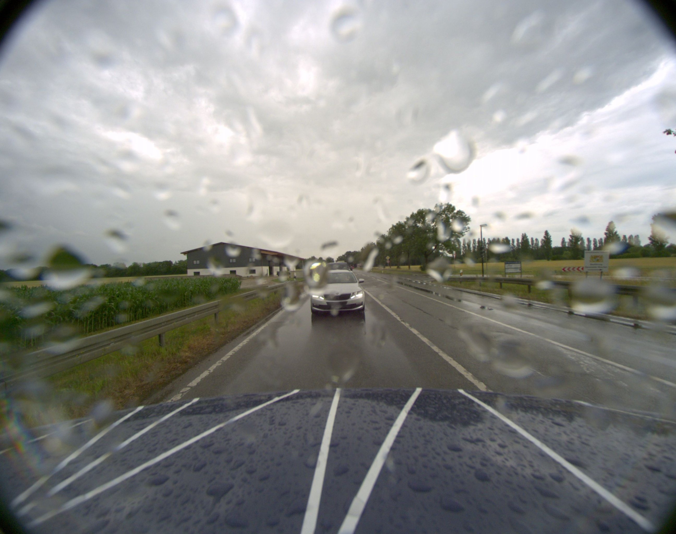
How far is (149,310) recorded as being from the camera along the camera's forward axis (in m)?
13.1

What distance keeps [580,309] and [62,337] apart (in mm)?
18674

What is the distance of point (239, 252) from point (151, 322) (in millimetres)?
62909

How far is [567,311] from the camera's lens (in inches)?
313

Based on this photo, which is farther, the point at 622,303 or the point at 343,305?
the point at 622,303

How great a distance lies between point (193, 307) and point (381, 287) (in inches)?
502

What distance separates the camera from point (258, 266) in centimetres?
7027

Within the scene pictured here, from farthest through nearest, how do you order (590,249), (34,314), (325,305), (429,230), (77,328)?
(429,230)
(590,249)
(77,328)
(34,314)
(325,305)

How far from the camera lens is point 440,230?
159 feet

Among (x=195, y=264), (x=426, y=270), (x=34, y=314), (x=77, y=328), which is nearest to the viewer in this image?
(x=34, y=314)

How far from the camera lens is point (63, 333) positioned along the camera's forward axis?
901cm

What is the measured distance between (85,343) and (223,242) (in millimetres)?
66982

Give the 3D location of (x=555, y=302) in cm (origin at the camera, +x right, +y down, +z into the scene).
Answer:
(865, 132, 950)

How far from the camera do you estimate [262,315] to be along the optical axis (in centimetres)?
814

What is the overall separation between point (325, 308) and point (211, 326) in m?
3.20

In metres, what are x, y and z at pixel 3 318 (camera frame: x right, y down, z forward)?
(-10.42, 1.52, 7.37)

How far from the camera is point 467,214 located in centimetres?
4252

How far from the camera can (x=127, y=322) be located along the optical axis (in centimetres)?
1174

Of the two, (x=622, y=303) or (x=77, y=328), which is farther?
(x=77, y=328)

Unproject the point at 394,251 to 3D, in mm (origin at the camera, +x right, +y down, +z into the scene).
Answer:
(14335, -4726, 61758)

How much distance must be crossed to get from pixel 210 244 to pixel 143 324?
215ft

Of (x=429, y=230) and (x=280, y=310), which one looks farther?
(x=429, y=230)

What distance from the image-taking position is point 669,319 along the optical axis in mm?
6503
